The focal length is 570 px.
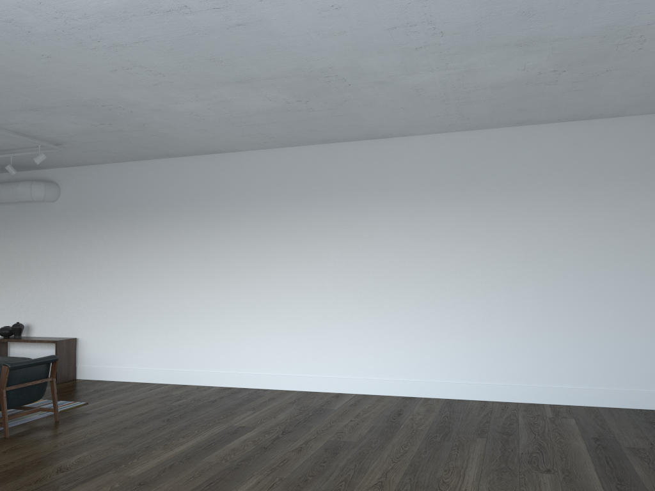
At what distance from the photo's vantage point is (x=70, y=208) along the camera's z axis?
8.71m

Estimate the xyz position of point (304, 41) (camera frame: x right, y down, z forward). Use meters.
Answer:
(-0.17, -1.51, 4.20)

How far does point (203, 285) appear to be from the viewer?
7.92 metres

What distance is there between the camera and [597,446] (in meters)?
4.84

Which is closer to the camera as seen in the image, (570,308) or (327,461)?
(327,461)

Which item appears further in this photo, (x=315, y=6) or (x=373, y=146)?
(x=373, y=146)

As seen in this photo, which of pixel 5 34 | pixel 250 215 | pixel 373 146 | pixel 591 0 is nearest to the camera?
pixel 591 0

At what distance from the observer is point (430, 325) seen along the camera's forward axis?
22.7ft

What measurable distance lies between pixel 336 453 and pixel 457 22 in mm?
3489

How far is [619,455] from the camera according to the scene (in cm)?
459

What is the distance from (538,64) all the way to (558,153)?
206cm

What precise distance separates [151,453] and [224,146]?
411 cm

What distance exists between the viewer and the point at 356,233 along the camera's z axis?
23.8 feet

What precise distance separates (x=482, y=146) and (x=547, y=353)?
2.53 metres

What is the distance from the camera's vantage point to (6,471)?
4.41m

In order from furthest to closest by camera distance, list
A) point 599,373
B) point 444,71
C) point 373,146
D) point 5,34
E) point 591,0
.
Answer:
point 373,146
point 599,373
point 444,71
point 5,34
point 591,0

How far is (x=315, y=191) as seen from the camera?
7460mm

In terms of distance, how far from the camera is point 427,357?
690 centimetres

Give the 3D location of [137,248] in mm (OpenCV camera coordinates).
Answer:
(-2769, 42, 8283)

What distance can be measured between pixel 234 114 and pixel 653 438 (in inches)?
200

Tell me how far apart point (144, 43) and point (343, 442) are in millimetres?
3687

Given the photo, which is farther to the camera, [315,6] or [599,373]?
[599,373]

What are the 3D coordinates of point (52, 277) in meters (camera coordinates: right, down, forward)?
(-4.25, 0.50, 8.75)
